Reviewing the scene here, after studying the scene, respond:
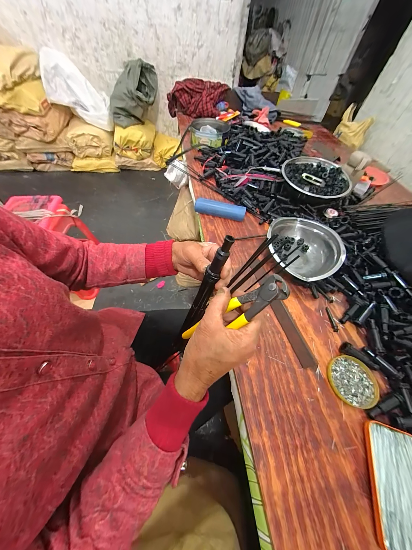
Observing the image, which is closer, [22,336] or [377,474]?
[22,336]

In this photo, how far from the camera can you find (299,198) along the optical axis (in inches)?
24.65

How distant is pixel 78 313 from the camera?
9.55 inches

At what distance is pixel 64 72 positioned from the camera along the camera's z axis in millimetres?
1693

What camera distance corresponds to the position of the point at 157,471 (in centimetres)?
18.6

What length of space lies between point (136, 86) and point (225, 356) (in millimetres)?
2570

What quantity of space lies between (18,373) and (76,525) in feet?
0.529

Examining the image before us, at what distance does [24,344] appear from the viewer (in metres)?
0.168

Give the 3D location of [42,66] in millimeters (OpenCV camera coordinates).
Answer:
(-1526, -1942, 1691)

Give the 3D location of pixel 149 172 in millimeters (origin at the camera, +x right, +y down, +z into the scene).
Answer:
(-682, -1231, 2183)

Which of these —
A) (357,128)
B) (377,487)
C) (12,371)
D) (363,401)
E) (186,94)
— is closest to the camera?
(12,371)

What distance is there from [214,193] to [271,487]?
73.2 centimetres

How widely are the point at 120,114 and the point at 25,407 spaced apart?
262.5 centimetres

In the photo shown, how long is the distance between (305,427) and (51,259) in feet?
1.598

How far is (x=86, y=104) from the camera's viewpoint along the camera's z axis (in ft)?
6.068

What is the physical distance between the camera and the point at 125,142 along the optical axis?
196.8 centimetres

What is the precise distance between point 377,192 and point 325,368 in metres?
0.834

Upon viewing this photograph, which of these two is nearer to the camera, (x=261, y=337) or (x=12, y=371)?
(x=12, y=371)

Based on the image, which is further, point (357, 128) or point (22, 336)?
point (357, 128)

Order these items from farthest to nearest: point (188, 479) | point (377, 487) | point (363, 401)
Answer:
point (188, 479) → point (363, 401) → point (377, 487)

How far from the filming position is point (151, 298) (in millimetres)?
1265

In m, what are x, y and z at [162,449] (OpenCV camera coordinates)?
(-0.046, 0.181, 0.189)

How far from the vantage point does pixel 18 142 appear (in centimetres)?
180.5
